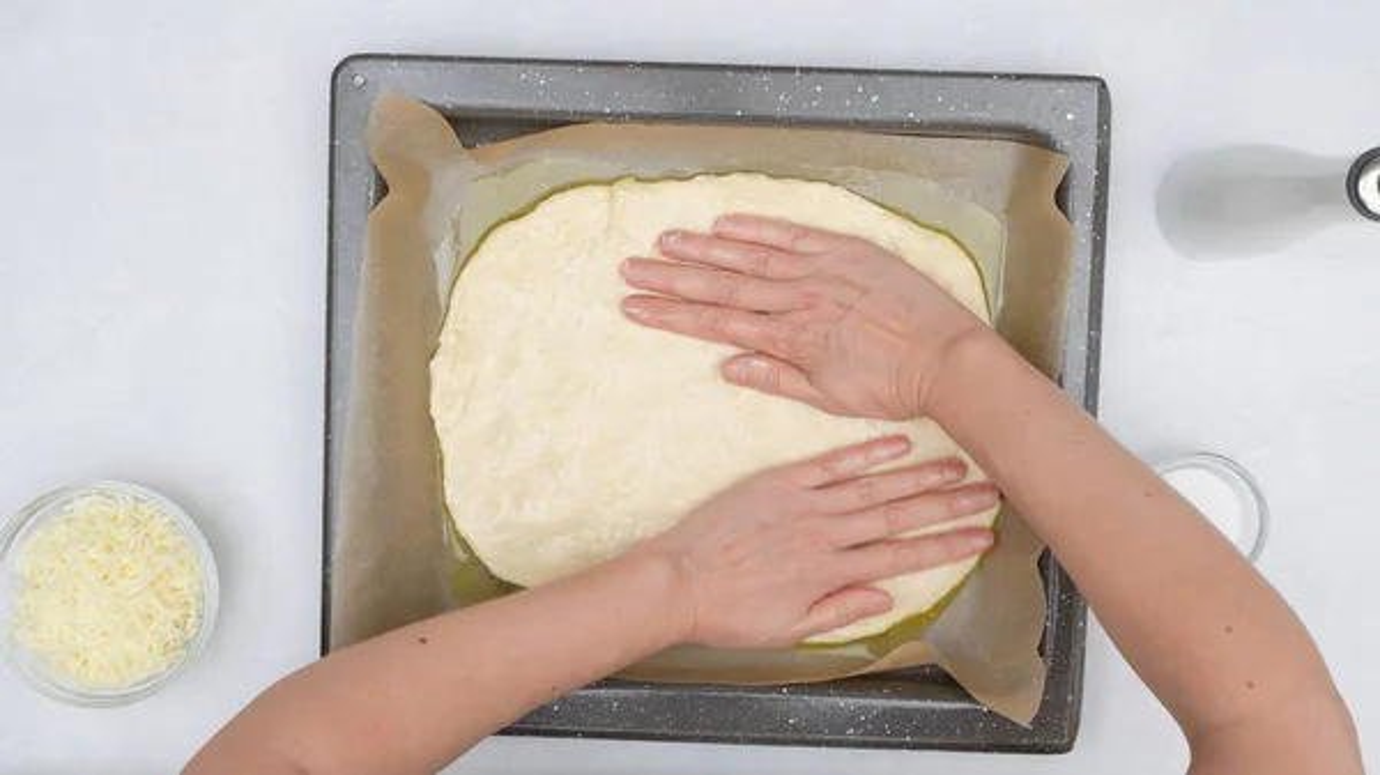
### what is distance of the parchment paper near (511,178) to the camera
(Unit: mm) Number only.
1087

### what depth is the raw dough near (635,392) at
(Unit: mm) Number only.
1078

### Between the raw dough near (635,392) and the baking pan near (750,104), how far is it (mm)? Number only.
169

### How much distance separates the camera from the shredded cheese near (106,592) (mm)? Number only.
1073

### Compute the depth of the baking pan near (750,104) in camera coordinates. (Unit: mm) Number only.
1064

